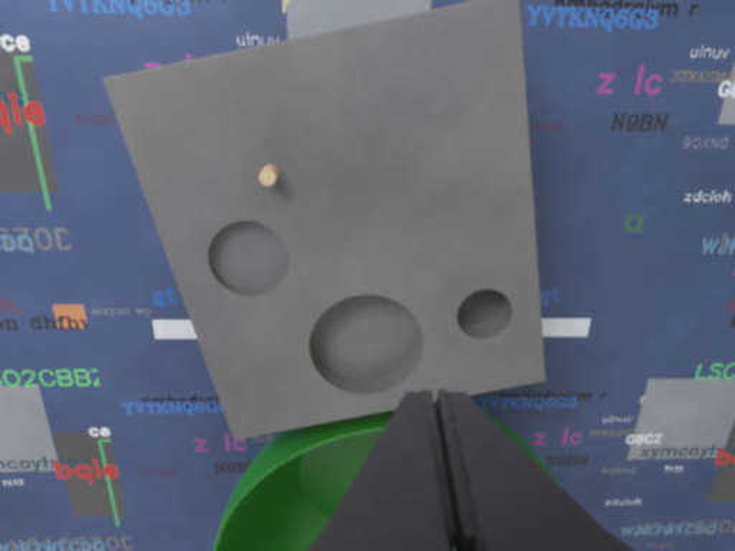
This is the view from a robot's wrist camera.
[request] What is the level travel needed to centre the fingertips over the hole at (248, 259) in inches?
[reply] Around 1.7 inches.
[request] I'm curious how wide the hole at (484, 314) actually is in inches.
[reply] Around 0.7 inches.
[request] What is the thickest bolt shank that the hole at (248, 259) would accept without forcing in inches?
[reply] Around 0.9 inches.
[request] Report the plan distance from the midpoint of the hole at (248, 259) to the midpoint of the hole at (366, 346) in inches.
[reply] Around 1.8 inches.
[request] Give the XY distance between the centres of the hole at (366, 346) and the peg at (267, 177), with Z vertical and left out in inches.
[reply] Around 2.5 inches.
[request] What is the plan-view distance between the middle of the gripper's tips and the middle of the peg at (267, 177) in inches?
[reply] Around 1.6 inches.
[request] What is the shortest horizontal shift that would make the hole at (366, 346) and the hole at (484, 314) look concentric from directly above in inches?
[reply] Around 1.6 inches.
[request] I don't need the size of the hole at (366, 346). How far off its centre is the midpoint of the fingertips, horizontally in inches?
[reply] Around 1.4 inches.
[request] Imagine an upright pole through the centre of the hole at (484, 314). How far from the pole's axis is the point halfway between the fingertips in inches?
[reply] Around 1.6 inches.
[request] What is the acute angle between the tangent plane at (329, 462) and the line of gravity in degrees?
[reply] Around 90°.
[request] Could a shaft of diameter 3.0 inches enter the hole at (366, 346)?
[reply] No.
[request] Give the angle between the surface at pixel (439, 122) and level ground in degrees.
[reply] Around 0°.
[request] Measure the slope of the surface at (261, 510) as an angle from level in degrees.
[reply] Around 54°.
